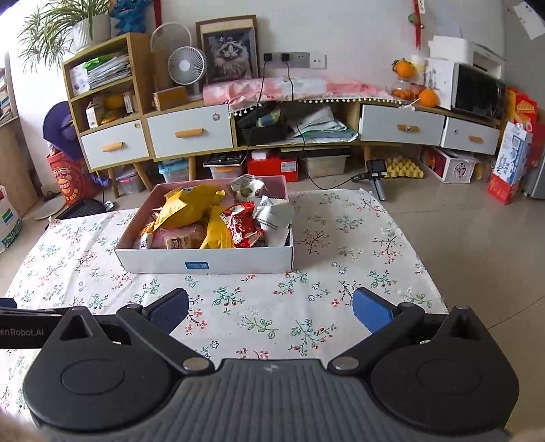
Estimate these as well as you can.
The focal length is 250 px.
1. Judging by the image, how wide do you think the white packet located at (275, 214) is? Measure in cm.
Close to 4.7 centimetres.
